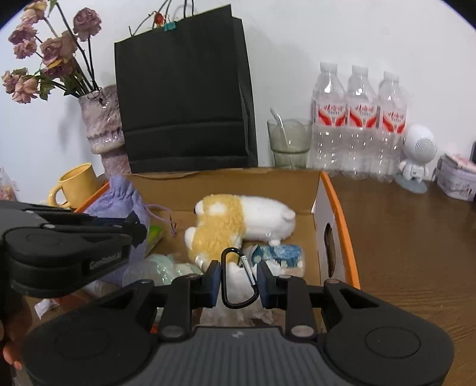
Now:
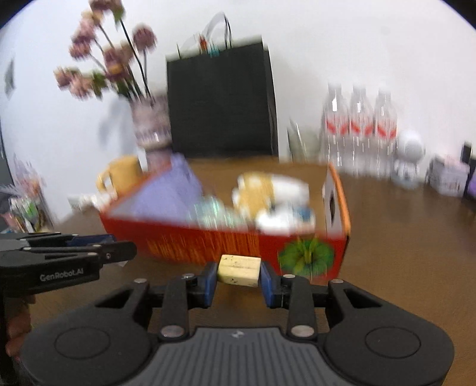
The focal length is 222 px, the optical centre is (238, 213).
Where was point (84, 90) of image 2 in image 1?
[27, 93]
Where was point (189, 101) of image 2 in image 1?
[141, 93]
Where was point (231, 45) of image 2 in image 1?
[192, 17]
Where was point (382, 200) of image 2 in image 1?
[388, 216]
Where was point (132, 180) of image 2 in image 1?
[87, 195]
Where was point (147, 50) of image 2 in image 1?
[92, 38]
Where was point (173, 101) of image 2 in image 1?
[124, 93]
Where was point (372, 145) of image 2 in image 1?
[375, 140]
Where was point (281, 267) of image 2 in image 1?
hidden
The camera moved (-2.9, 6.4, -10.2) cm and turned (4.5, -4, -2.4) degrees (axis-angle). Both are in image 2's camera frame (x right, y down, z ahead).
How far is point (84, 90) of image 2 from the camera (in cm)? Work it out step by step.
In image 1: (27, 93)
Lens distortion: too large to triangulate
Depth by eye ~ 40.1 cm
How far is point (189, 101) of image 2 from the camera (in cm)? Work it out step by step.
In image 1: (141, 93)
Lens distortion: too large to triangulate
Depth by eye ~ 46.7 cm
